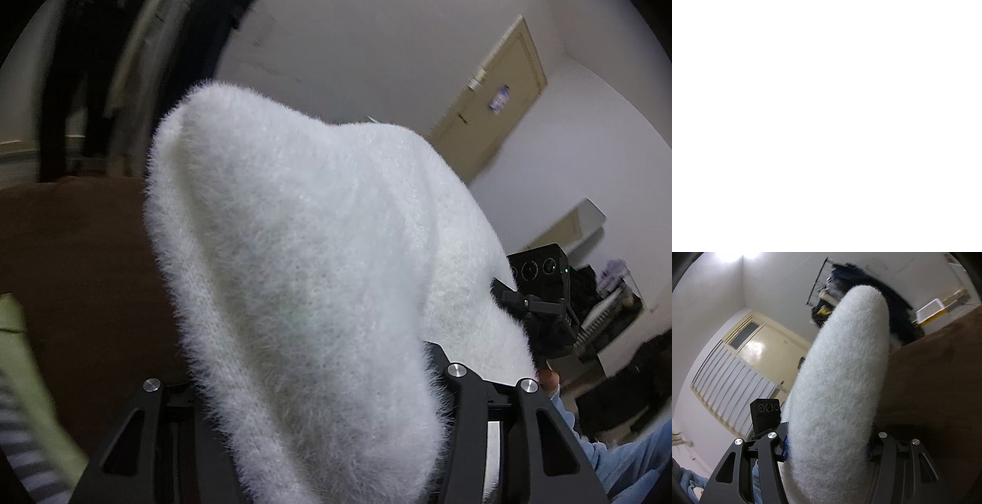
the point at (804, 309) camera range - 1439 mm
the point at (787, 323) ↔ the point at (741, 308) distance - 1263 mm
range to the point at (787, 323) - 1818 mm
